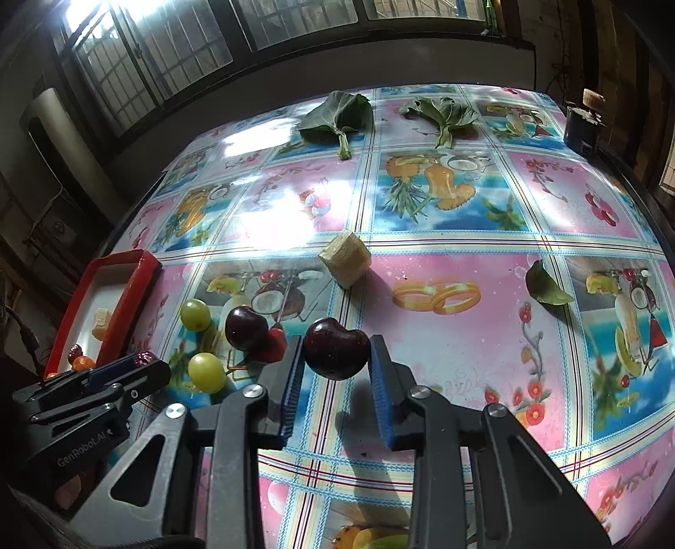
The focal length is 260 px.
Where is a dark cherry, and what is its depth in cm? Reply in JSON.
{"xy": [336, 349], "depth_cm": 10.6}
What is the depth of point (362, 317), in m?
0.151
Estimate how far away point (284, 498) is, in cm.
9.8
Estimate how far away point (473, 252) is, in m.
0.155
